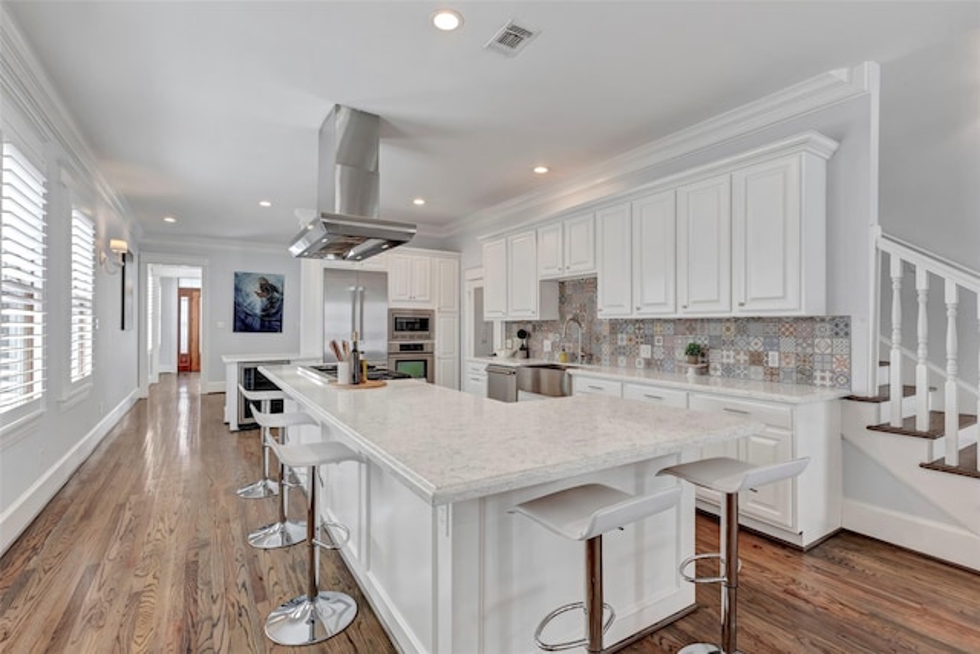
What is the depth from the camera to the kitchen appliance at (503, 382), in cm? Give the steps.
Edge pixels: (501, 364), (501, 401)
True span parallel to the image plane ≈ 35.6 cm
Apparent span = 401 − 364 = 37 px
Focal length ≈ 480 px
Depth = focal length × true span ÷ apparent span = 480 × 35.6 ÷ 37 = 461.8 cm
